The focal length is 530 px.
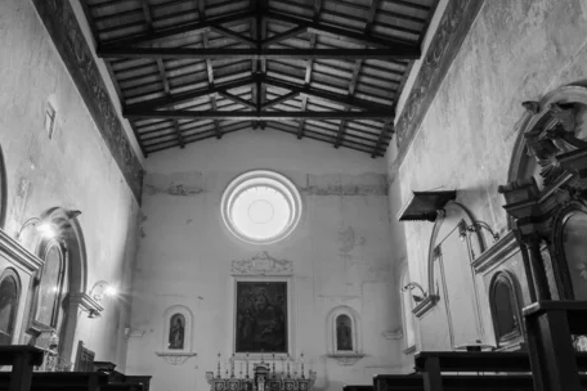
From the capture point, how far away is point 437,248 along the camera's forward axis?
10.4 metres

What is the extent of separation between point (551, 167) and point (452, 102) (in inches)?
155

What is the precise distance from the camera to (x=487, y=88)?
26.7 ft

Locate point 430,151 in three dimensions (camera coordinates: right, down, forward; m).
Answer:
(2.76, -0.89, 11.05)

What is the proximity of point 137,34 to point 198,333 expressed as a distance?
8.07 m

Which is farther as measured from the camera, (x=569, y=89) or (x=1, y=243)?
(x=1, y=243)

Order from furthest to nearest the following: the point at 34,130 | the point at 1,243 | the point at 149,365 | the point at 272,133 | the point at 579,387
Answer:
the point at 272,133, the point at 149,365, the point at 34,130, the point at 1,243, the point at 579,387

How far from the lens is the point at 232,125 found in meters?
17.0

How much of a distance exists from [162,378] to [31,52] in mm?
9282

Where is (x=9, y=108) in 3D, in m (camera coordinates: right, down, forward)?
(-4.20, -1.29, 7.70)

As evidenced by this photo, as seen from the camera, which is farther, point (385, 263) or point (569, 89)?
point (385, 263)

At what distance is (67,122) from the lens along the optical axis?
32.9ft

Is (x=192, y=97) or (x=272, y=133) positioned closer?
(x=192, y=97)

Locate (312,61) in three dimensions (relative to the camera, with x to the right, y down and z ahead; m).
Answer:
(0.45, -3.36, 13.57)

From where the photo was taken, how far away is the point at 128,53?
11.6 m

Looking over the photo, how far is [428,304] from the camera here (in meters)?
10.9

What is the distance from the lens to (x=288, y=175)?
1681cm

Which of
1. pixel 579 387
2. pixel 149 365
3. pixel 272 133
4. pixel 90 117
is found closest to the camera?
pixel 579 387

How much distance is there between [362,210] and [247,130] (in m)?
4.48

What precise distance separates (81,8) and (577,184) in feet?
31.0

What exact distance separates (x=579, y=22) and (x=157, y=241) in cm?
1259

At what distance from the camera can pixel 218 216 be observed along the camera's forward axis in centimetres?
1619

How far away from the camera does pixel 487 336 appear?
26.1 ft
